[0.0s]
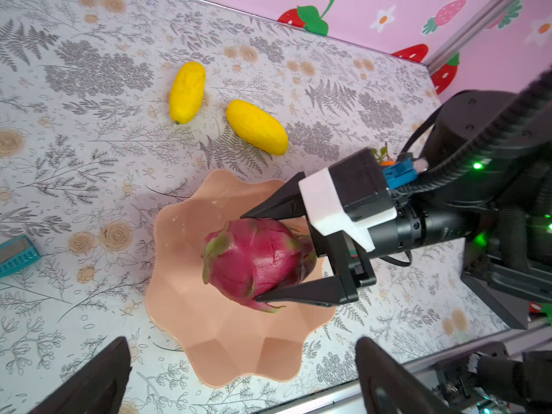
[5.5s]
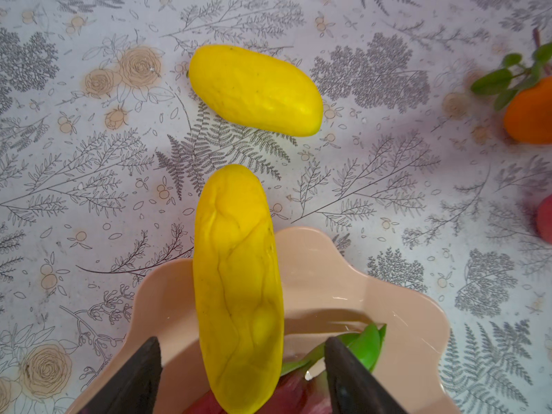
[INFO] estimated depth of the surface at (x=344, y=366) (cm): 8
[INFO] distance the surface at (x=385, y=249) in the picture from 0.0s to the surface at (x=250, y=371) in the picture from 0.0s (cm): 20
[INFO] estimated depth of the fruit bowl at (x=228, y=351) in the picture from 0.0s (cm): 28
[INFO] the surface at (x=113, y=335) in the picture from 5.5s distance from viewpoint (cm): 17
